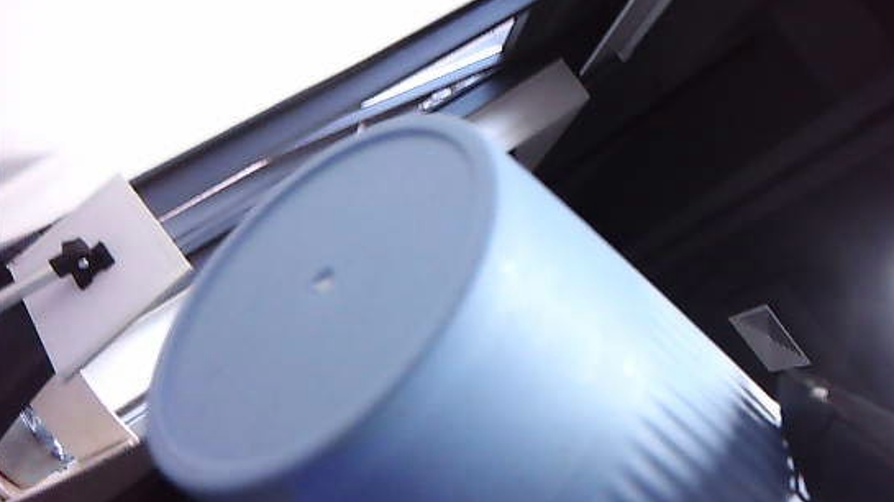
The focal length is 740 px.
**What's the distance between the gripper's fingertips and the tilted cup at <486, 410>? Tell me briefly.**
The tilted cup at <486, 410> lies roughly 5.1 centimetres from the fingertips.

